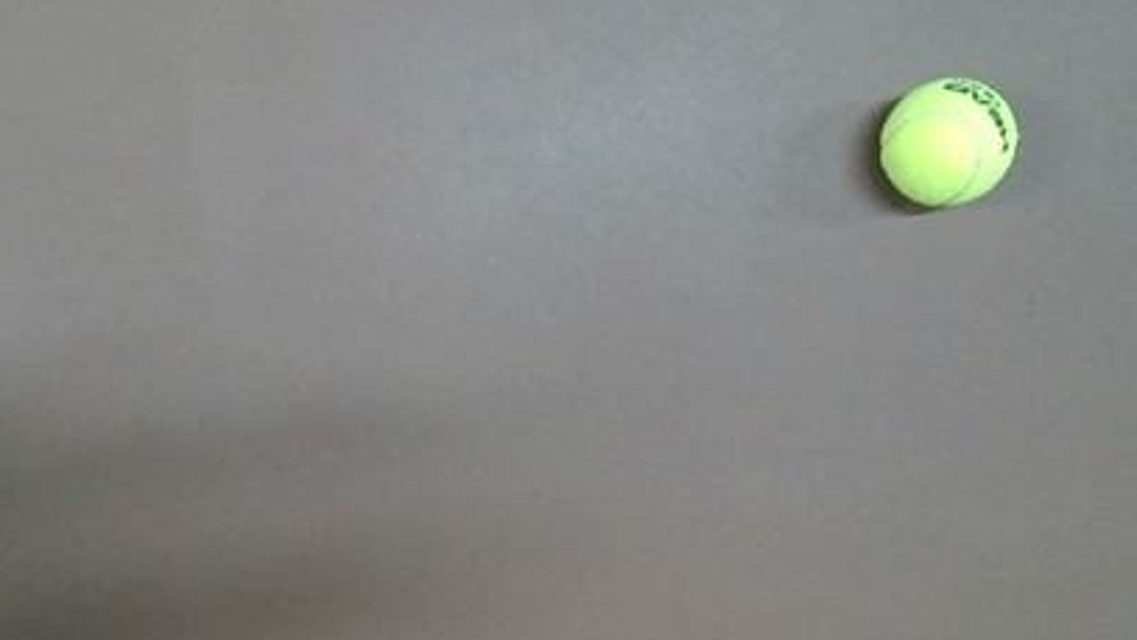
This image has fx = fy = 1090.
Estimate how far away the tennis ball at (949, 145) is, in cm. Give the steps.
Physical span ≈ 6.6 cm
Edge pixels: (949, 79), (949, 205)
Span in pixels = 205 − 79 = 126 px
Distance = focal length × physical span / span in pixels = 1090 × 6.6 / 126 = 57.1 cm
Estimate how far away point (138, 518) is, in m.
0.66
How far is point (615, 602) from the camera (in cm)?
66.2
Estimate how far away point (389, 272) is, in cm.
63.2
